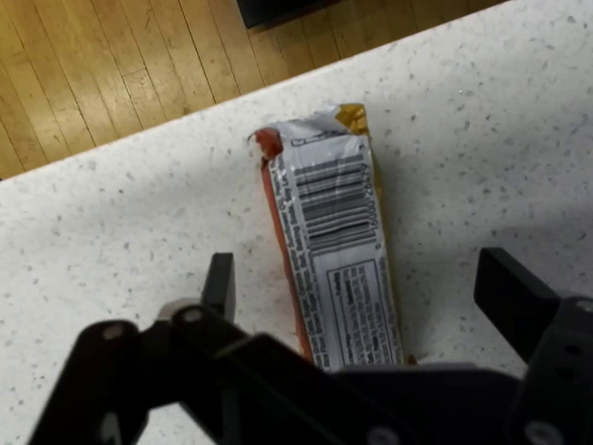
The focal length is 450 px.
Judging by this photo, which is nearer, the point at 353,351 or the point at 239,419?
the point at 239,419

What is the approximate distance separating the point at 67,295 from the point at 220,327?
0.358ft

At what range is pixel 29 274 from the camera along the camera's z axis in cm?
18.0

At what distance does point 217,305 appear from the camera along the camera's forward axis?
0.402 ft

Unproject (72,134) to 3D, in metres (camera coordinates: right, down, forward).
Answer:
(-0.500, -0.196, 0.977)

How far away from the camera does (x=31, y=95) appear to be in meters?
0.95

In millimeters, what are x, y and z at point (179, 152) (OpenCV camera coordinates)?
(-45, -27, 172)

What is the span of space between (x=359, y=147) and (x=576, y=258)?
112 millimetres

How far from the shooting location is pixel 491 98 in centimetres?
17.5

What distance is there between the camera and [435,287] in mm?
193

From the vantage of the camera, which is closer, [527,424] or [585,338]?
[527,424]

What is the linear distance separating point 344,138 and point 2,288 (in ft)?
0.50

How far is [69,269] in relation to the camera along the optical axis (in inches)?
7.10

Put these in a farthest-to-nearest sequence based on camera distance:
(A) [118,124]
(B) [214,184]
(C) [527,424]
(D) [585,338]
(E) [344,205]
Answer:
(A) [118,124], (B) [214,184], (E) [344,205], (D) [585,338], (C) [527,424]

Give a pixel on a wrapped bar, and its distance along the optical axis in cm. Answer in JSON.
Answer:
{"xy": [335, 248], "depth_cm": 15.9}

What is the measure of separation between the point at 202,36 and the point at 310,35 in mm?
231

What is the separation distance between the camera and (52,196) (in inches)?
6.79

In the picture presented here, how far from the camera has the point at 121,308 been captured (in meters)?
0.19
